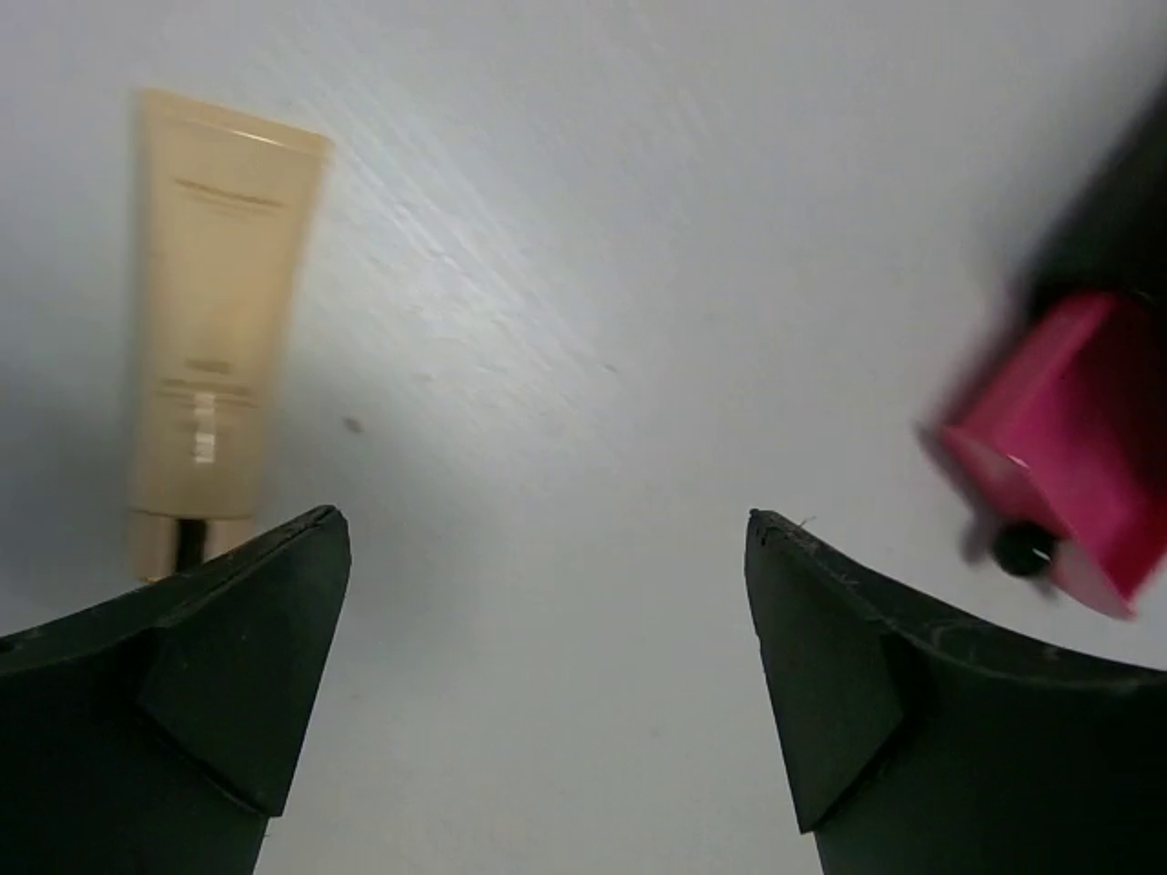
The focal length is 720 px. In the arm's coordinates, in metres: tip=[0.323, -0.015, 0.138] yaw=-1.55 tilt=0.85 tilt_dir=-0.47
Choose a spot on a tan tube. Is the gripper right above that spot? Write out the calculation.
Tan tube: at (232, 177)
Where the gripper would land: (396, 441)
Offset right in the picture ≈ -0.049 m
Offset up in the picture ≈ 0.086 m
Picture right, in the arm's axes = (cos(yaw), sin(yaw)) = (cos(-1.55), sin(-1.55)) = (0.021, -1.000)
Picture up, in the arm's axes = (-sin(yaw), cos(yaw)) = (1.000, 0.021)
Move = offset right × picture right + offset up × picture up = -0.049 × (0.021, -1.000) + 0.086 × (1.000, 0.021) = (0.085, 0.051) m
New position = tip + move = (0.323, -0.015) + (0.085, 0.051) = (0.408, 0.036) m
Length of the move = √(0.085² + 0.051²) = 0.099 m
Lined up (within 0.02 m)? 0.099 ≥ 0.02, so no
